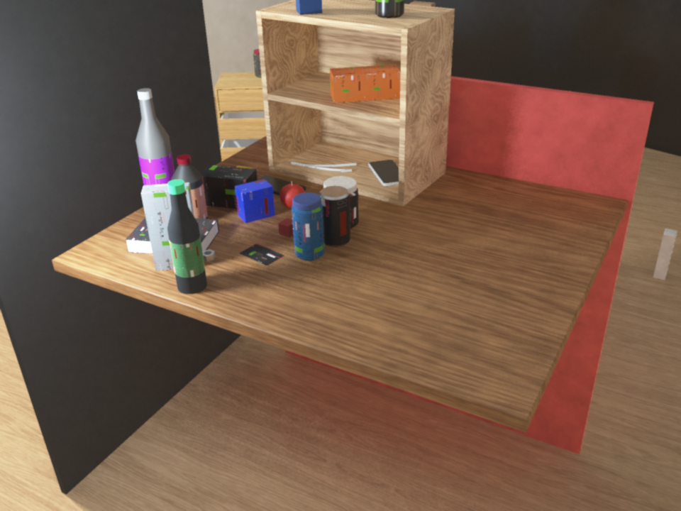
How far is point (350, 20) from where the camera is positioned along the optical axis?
1586 millimetres

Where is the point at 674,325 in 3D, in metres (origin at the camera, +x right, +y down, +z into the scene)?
(1.288, 0.270, 2.694)

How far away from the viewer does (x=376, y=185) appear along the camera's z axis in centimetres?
178.2

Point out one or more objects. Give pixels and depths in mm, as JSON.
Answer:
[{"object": "box", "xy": [225, 184], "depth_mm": 1692}, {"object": "bottle", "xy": [153, 144], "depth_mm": 1601}]

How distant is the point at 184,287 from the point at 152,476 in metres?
0.98

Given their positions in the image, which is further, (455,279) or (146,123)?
(146,123)

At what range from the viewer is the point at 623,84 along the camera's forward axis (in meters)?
4.17

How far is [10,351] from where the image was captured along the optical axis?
8.720 ft

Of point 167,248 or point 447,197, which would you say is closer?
point 167,248

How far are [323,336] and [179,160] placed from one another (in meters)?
0.57

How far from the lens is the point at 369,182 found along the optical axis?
1.80 meters

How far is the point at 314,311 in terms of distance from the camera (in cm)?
133.8

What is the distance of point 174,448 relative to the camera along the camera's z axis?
2208mm

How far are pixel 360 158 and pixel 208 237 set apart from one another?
1.833 feet

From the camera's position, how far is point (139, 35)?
6.229ft

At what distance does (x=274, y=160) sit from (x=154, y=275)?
0.57 meters

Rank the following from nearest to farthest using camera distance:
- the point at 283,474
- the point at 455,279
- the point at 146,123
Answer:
the point at 455,279 → the point at 146,123 → the point at 283,474

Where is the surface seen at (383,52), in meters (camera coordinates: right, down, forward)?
(0.112, -0.527, 1.818)
